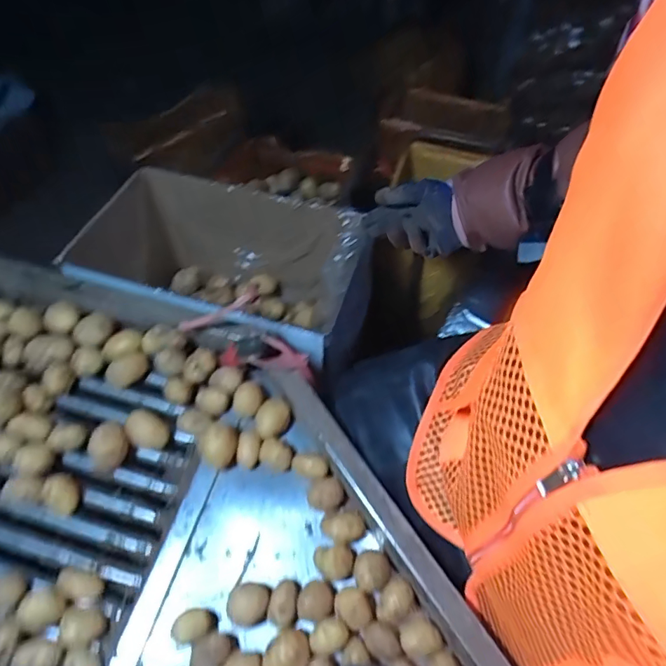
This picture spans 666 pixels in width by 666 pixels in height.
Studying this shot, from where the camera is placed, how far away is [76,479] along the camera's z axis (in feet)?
1.737

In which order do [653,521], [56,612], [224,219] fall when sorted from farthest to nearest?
1. [224,219]
2. [56,612]
3. [653,521]

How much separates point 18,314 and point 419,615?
0.577 metres

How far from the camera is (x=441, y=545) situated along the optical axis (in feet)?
1.552

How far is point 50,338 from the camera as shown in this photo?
597mm

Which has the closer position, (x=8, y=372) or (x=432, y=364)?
(x=432, y=364)

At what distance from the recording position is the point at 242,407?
0.569 meters

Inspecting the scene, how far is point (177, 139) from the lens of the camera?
3.420ft

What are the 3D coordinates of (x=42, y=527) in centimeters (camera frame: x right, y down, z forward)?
(-30.8, 20.6, 50.9)

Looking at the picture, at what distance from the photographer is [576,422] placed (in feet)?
0.714

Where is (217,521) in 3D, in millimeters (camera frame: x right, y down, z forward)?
(-124, 204, 518)

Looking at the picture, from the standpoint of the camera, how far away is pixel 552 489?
23.7cm

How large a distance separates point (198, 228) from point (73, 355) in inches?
13.64

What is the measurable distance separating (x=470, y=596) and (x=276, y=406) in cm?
27.5

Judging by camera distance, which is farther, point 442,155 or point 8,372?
point 442,155

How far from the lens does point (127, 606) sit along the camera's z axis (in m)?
0.477

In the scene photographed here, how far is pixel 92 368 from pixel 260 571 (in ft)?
1.045

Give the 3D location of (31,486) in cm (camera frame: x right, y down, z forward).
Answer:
(-32.4, 16.4, 51.6)

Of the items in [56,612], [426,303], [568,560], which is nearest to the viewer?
[568,560]

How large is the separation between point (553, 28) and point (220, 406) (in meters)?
1.550

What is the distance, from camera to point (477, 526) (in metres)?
0.348

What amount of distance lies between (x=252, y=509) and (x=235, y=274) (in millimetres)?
545

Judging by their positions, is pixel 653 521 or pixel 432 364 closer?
pixel 653 521
